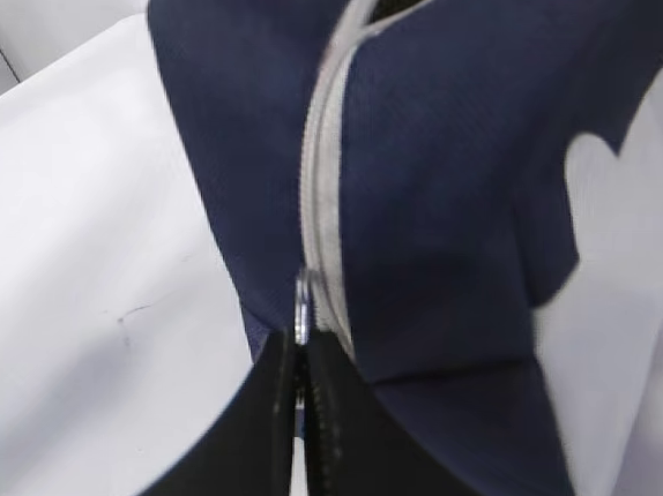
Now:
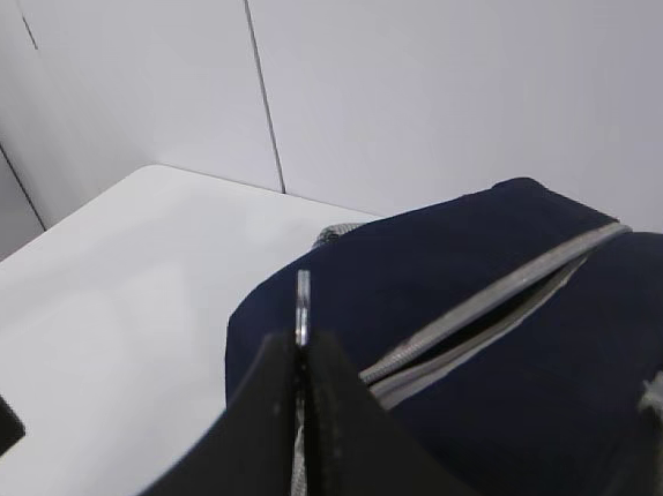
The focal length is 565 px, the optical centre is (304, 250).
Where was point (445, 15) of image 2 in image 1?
out of view
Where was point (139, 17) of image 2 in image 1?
out of view
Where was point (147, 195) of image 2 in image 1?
[127, 37]
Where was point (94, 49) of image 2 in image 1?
out of view
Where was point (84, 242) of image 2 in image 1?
[65, 80]
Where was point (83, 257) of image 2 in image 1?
[64, 91]
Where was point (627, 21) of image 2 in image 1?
out of view
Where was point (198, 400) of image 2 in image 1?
[178, 175]
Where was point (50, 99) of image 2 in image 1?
out of view
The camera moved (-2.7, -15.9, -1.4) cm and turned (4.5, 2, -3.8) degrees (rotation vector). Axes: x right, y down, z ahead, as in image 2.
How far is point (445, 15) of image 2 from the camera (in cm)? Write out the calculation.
Same point in image 1: out of view, so can't triangulate
Depth by eye ~ 49.4 cm
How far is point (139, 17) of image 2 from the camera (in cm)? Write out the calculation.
Same point in image 1: out of view, so can't triangulate
Depth by eye ~ 67.4 cm
